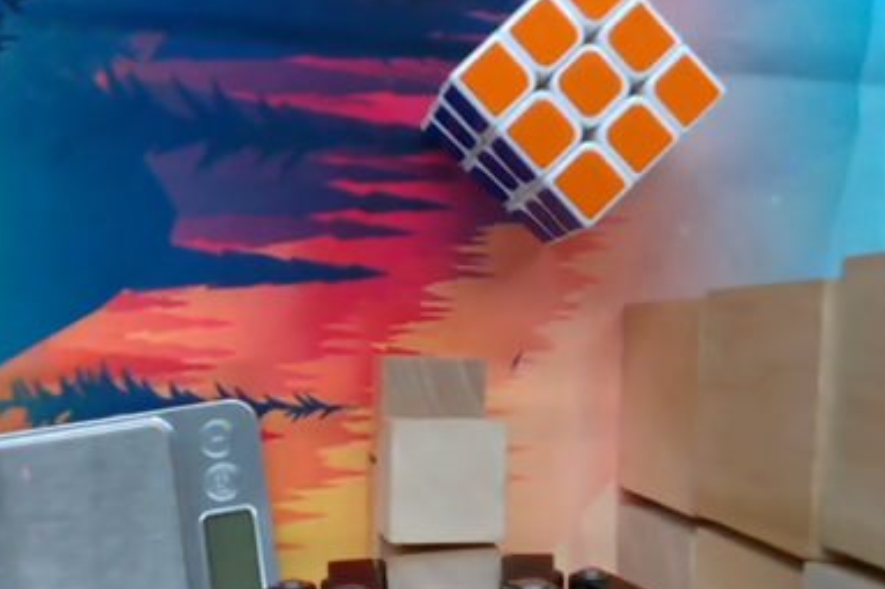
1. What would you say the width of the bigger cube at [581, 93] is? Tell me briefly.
roughly 71mm
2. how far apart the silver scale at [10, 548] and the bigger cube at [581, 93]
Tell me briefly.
Roughly 199mm in a straight line.
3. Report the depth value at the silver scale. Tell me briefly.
The depth is 288mm.
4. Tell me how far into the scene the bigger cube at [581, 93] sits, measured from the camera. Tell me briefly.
The bigger cube at [581, 93] sits about 278mm away.
